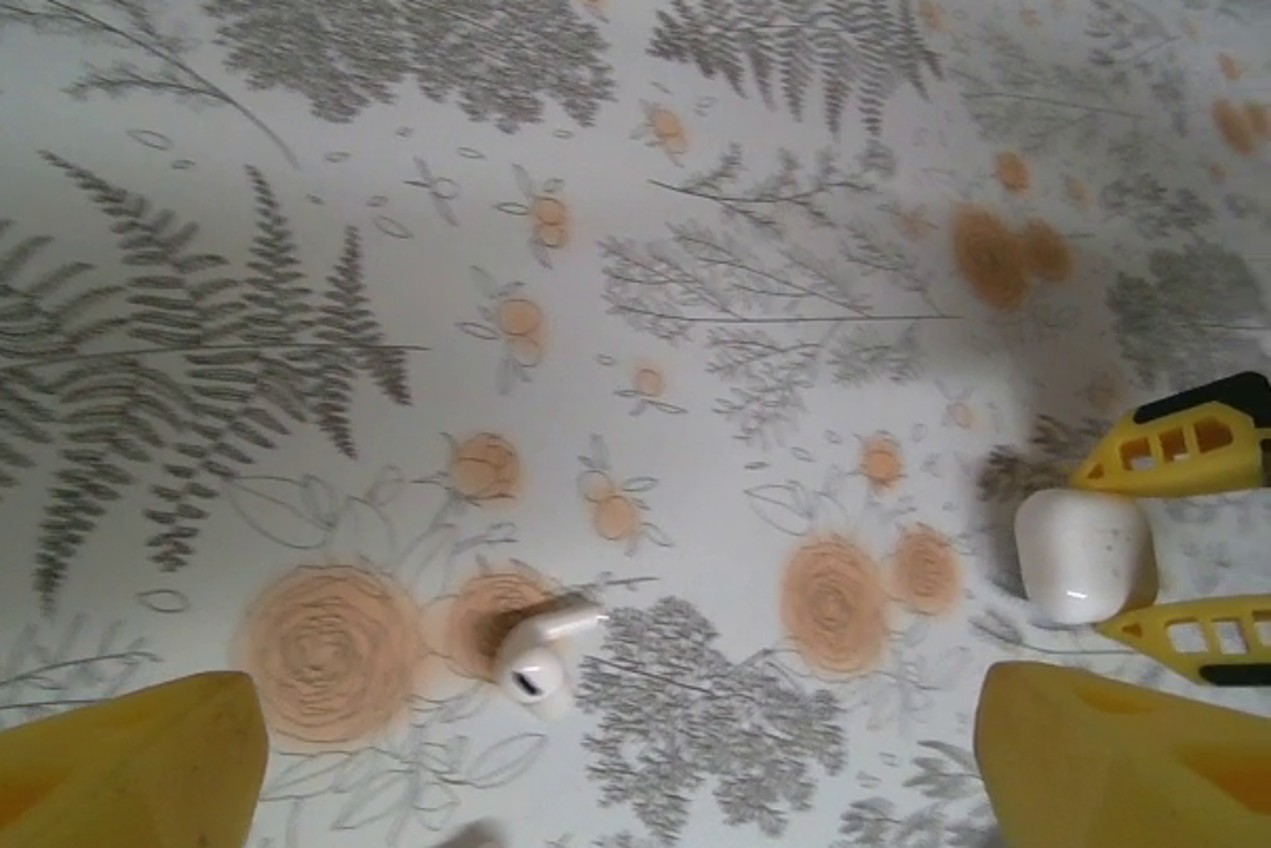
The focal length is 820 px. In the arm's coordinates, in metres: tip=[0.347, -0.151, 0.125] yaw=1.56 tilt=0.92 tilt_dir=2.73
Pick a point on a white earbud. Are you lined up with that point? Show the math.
White earbud: pixel (528, 671)
Where the gripper would land if lowered straight down: (396, 716)
Offset right in the picture ~ 0.026 m
Offset up in the picture ~ 0.009 m
Picture right, in the arm's axes = (cos(yaw), sin(yaw)) = (cos(1.56), sin(1.56)) = (0.011, 1.000)
Picture up, in the arm's axes = (-sin(yaw), cos(yaw)) = (-1.000, 0.011)
Move = offset right * picture right + offset up * picture up = 0.026 * (0.011, 1.000) + 0.009 * (-1.000, 0.011) = (-0.009, 0.026) m
New position = tip + move = (0.347, -0.151) + (-0.009, 0.026) = (0.338, -0.125) m
Distance to move = sqrt((-0.009)**2 + 0.026**2) = 0.028 m
Lined up (within 0.02 m)? 0.028 >= 0.02, so no
